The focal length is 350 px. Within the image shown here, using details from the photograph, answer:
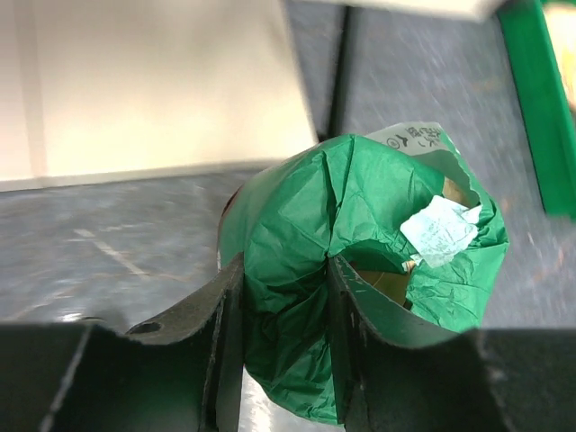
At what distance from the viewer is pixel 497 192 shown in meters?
0.46

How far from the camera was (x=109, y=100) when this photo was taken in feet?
0.94

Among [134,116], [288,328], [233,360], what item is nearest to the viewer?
[233,360]

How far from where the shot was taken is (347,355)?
0.300 ft

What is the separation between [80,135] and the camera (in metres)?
0.27

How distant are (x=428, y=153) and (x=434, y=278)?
52 mm

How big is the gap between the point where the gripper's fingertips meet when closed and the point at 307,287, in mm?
24

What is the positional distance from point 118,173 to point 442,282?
25.3cm

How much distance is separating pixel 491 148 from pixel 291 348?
1.523 ft

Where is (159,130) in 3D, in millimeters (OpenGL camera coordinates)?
(-112, 73, -295)

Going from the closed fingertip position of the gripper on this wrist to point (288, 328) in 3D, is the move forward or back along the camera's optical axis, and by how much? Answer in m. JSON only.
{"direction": "back", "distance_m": 0.025}

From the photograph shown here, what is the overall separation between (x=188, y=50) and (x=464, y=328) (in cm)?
31.3

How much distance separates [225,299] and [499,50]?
0.61m

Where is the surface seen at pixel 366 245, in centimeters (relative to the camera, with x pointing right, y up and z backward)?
(2.8, -1.1, -13.7)

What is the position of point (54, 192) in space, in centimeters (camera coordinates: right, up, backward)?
(-19.1, 2.0, -28.0)

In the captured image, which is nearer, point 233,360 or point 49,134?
point 233,360

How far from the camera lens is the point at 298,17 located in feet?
1.33

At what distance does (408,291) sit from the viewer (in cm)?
13.9

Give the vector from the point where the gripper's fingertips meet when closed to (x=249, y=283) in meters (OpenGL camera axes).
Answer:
(-0.014, -0.005, 0.023)

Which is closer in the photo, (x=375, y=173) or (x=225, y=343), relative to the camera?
(x=225, y=343)

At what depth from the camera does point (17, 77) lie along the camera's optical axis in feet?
0.87

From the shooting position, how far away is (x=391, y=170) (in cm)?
13.8

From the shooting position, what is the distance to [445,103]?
46.2 centimetres

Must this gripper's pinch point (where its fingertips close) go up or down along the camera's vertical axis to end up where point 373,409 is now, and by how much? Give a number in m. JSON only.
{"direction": "down", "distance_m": 0.020}

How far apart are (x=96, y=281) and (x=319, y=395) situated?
0.733 feet

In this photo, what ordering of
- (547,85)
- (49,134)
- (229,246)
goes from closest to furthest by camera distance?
(229,246) < (49,134) < (547,85)

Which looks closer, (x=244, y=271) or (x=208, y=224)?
(x=244, y=271)
